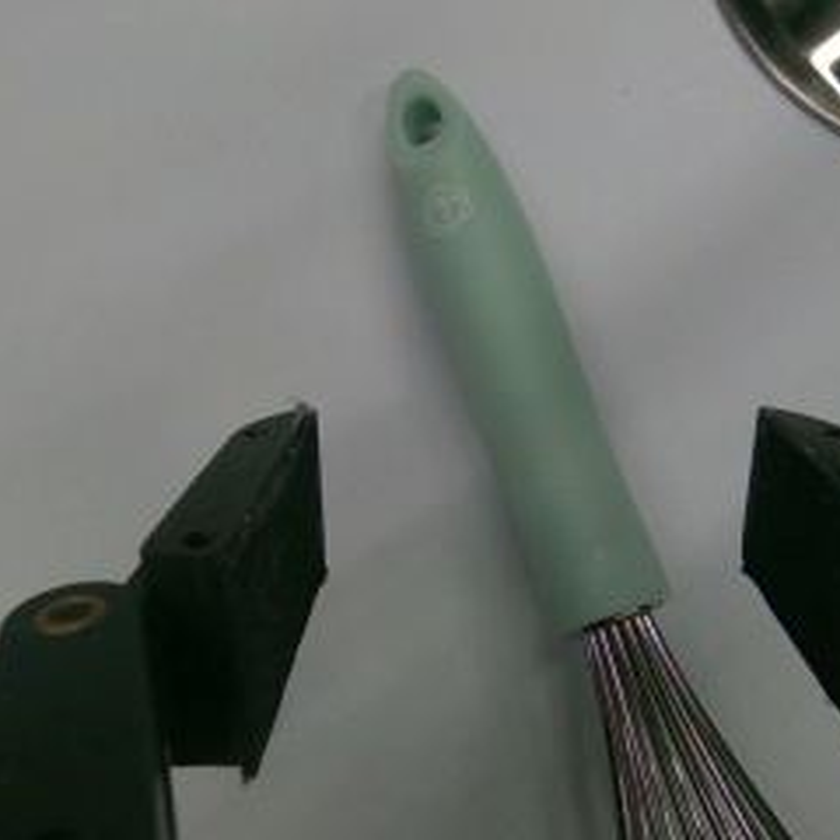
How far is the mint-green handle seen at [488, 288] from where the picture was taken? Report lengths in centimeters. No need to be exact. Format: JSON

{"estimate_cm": 15}

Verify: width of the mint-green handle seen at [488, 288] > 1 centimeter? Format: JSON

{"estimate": true}

